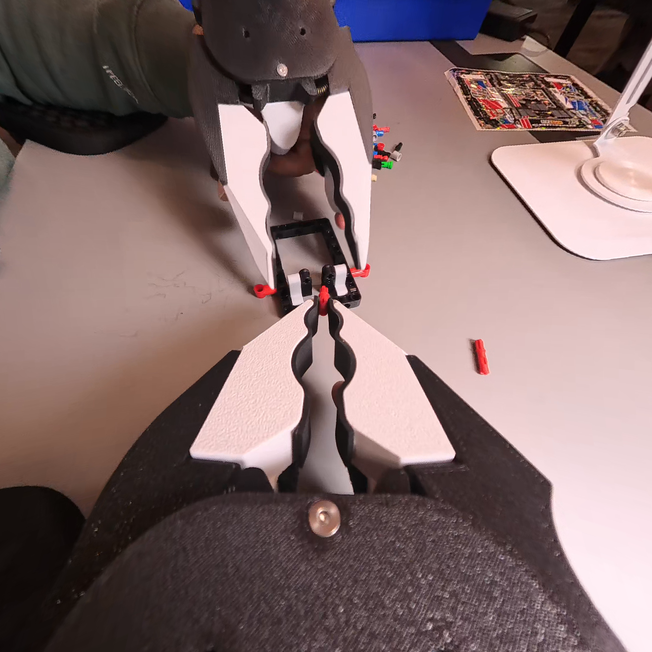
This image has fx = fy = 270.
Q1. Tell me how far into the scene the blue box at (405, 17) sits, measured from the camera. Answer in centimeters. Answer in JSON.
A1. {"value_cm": 43.9}

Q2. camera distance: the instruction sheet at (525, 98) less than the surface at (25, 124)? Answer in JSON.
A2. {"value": false}

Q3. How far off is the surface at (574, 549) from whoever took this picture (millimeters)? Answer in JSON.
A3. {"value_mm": 133}

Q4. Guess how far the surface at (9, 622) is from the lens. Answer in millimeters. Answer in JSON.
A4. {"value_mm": 102}

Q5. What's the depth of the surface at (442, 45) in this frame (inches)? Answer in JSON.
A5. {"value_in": 18.3}

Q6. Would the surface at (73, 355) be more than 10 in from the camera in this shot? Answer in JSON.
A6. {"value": false}

